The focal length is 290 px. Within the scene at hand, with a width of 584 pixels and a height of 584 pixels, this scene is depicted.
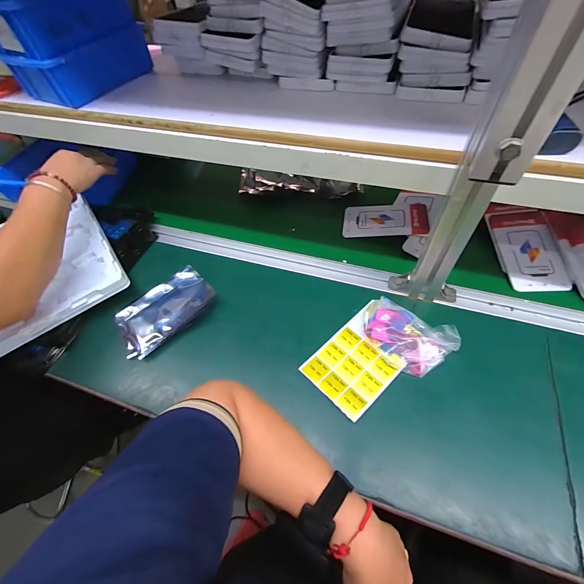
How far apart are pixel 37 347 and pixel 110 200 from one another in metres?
0.340

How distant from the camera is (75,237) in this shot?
0.557 m

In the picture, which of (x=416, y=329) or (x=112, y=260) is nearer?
(x=416, y=329)

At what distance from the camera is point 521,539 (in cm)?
30.7

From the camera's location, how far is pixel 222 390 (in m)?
0.335

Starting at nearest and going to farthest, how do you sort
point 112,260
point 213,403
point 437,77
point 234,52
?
point 213,403 < point 437,77 < point 234,52 < point 112,260

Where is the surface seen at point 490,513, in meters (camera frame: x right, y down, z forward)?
(0.219, 0.244, 0.324)

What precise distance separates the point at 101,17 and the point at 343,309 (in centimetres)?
56.8

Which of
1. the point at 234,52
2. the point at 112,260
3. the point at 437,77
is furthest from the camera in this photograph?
the point at 112,260

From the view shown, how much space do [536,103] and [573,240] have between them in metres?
0.399

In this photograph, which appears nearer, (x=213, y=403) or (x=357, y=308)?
(x=213, y=403)

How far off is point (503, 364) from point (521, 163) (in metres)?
0.287

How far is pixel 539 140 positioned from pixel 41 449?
1000mm

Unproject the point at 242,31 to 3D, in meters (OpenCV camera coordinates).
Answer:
(-0.071, -0.371, 0.419)

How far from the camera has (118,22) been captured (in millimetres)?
454

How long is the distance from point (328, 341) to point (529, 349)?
0.291 m

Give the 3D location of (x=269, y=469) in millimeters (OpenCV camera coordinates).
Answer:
(-23, 183, 303)

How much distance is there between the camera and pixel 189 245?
58.3 cm

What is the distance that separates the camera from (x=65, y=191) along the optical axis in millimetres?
479

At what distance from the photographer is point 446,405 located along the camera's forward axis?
389 millimetres

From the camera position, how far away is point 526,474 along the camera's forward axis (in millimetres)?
342

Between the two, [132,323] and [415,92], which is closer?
[415,92]

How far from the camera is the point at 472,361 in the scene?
0.413m
